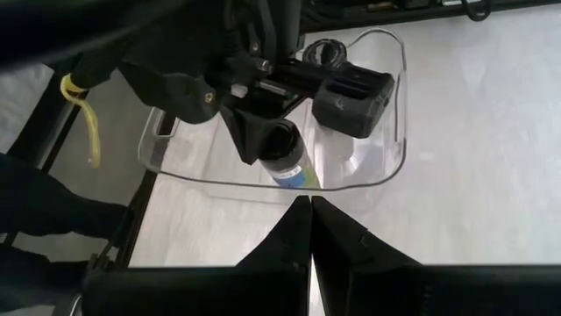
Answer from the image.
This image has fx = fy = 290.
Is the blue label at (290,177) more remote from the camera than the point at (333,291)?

yes

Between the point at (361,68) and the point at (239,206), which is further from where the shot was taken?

the point at (239,206)

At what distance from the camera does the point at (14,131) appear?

approximately 142.1cm

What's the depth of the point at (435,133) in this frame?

approximately 33.5cm

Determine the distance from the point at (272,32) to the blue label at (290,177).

approximately 13.8cm

